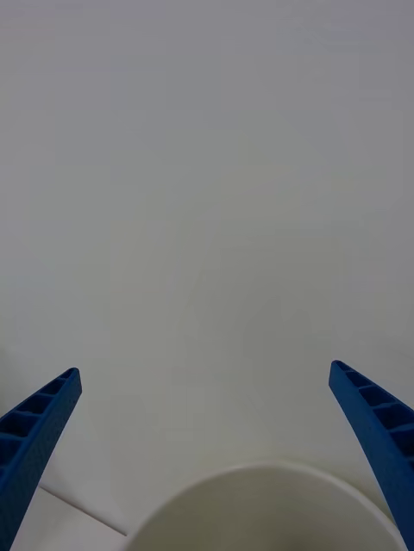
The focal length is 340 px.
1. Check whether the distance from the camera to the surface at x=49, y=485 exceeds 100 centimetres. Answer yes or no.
no
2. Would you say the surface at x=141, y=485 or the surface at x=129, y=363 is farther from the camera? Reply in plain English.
Looking at the surface at x=141, y=485 and the surface at x=129, y=363, the one further back is the surface at x=141, y=485.
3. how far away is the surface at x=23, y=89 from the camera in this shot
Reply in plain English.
Judging by eye, the surface at x=23, y=89 is 32.4 centimetres from the camera.
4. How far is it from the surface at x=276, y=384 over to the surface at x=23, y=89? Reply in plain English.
From the surface at x=276, y=384 to the surface at x=23, y=89 it is 35.7 centimetres.
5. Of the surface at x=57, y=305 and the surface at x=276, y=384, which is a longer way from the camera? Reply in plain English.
Given the surface at x=57, y=305 and the surface at x=276, y=384, the farther one from the lens is the surface at x=57, y=305.
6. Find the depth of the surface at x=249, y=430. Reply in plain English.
The estimated depth of the surface at x=249, y=430 from the camera is 29.2 centimetres.
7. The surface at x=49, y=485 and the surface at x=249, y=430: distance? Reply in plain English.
The vector from the surface at x=49, y=485 to the surface at x=249, y=430 has a length of 56.0 centimetres.
